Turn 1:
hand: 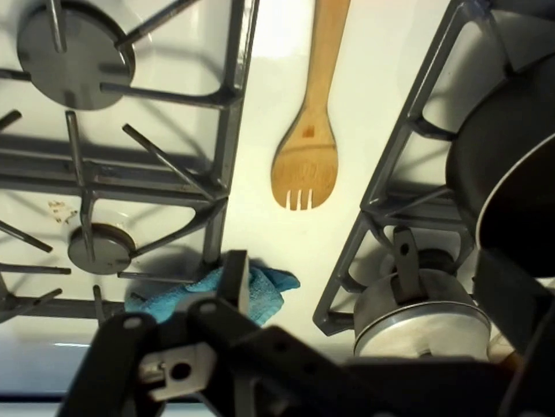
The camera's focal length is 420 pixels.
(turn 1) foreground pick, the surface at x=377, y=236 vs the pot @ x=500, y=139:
The pot @ x=500, y=139
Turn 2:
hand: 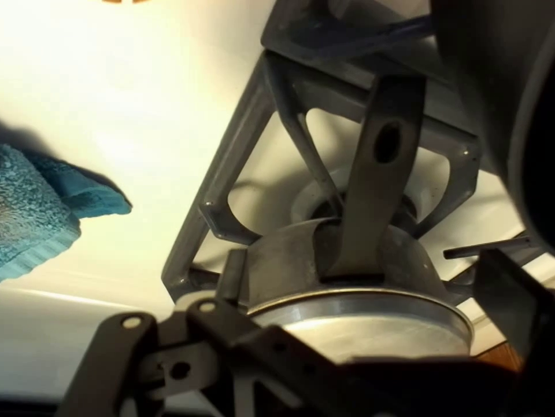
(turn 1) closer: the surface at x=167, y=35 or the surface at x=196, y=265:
The surface at x=167, y=35
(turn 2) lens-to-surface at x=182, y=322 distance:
11.4 cm
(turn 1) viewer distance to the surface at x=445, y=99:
36.9 cm
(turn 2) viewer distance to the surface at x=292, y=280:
21.2 cm
